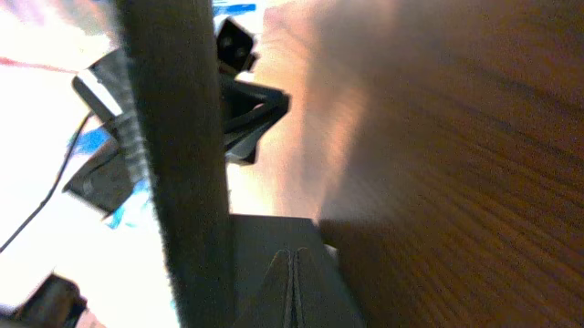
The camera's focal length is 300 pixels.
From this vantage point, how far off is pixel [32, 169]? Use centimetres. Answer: ~110.0 cm
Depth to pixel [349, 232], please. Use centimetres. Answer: ~22.1 cm
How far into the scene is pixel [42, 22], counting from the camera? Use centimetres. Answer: ~91.0 cm
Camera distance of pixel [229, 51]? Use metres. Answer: ~0.283 m
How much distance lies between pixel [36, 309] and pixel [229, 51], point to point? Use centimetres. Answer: ~40.9 cm
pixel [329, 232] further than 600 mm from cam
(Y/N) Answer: N
